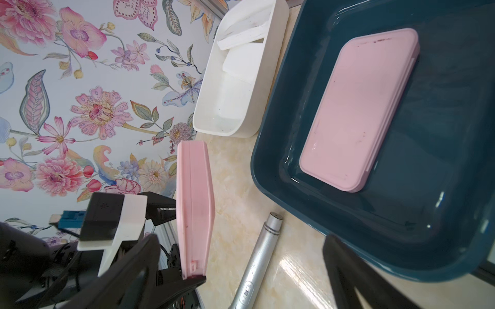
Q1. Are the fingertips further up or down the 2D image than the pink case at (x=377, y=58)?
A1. down

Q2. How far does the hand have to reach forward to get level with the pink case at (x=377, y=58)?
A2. 18.4 cm

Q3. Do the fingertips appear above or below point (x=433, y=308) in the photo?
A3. above

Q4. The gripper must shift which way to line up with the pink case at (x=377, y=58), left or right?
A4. right

